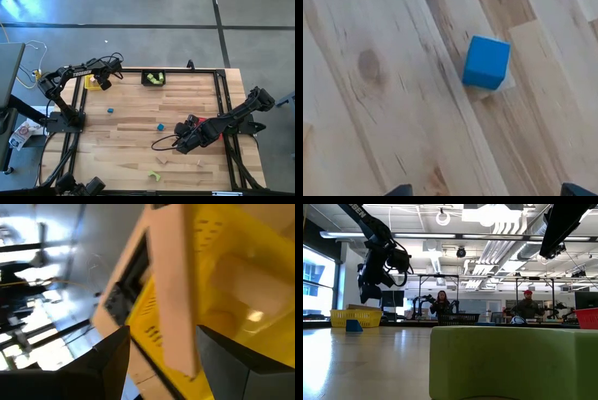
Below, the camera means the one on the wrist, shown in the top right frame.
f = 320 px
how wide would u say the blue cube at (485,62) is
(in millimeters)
Approx. 31 millimeters.
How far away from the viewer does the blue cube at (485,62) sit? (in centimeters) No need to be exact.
Approx. 24 centimeters.
